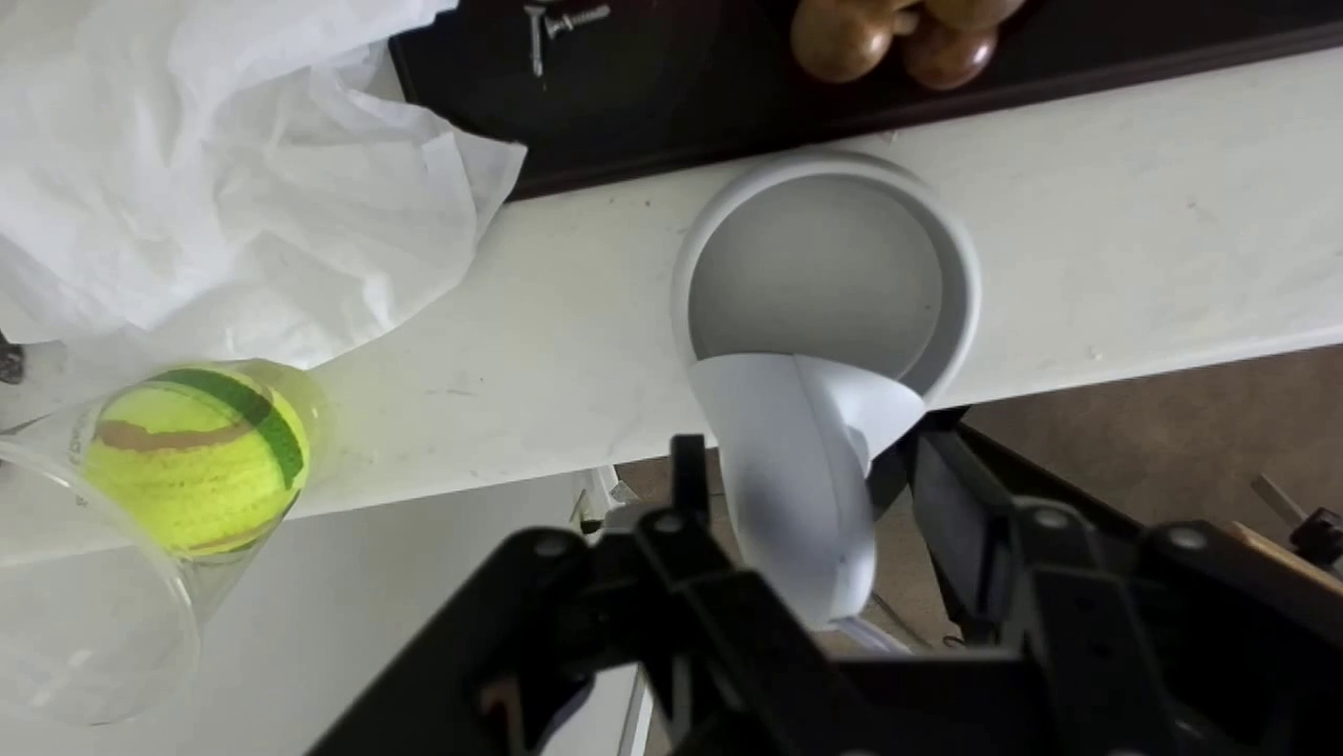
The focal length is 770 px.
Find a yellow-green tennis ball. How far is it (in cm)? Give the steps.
Location: (197, 458)
Edge pixels: (130, 389), (276, 519)
Size in the image = sqrt((276 - 130)^2 + (519 - 389)^2) = 195 px
True size: about 5.9 cm
Distance = focal length * true size / size in the image = 770 * 5.9 / 195 = 23.3 cm
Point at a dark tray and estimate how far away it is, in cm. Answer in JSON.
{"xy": [674, 90], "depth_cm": 21.6}
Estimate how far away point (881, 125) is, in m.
0.218
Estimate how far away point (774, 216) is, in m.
0.237
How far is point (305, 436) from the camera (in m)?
0.266
